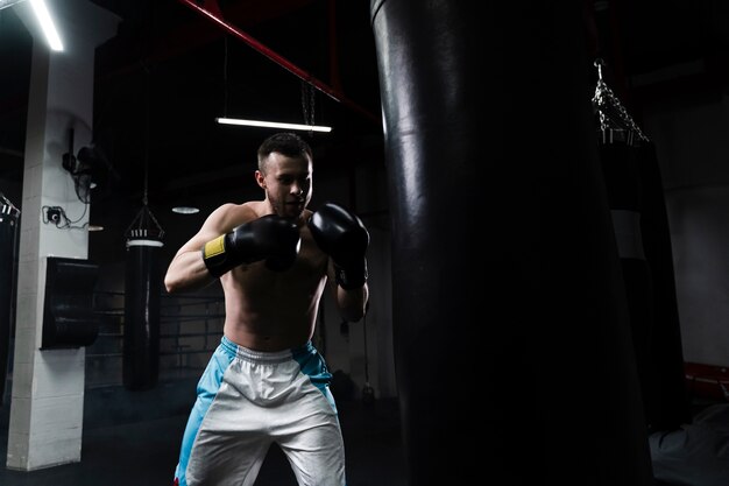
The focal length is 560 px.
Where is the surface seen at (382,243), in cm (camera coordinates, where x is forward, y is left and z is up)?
(776, -25, 0)

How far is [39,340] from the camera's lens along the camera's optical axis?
403 cm

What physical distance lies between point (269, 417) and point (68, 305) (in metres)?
3.04

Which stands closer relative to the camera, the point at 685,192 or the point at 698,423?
the point at 698,423

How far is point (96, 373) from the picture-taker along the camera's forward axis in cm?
961

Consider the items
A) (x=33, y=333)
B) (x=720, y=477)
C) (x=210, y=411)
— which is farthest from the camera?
(x=33, y=333)

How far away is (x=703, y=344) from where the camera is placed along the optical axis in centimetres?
564

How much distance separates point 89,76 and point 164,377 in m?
5.77

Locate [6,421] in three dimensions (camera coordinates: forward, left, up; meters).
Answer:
(5.81, 3.69, -1.84)

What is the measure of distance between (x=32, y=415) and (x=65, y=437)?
1.03 ft

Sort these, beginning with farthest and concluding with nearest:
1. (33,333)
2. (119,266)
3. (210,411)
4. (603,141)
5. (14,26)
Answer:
(119,266), (14,26), (33,333), (603,141), (210,411)

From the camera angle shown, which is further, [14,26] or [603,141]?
[14,26]

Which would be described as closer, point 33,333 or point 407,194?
point 407,194

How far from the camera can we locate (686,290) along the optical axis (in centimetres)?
574

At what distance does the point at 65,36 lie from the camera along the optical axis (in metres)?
4.50

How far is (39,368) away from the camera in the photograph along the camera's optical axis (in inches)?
158

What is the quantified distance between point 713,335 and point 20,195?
10.5m

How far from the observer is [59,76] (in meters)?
4.44

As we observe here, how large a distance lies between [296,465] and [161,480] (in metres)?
2.34

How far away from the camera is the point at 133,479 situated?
365cm

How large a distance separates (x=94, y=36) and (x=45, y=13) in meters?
2.35

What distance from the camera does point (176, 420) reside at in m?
6.29

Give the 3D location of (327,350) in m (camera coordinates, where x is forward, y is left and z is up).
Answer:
(7.96, 0.52, -1.51)
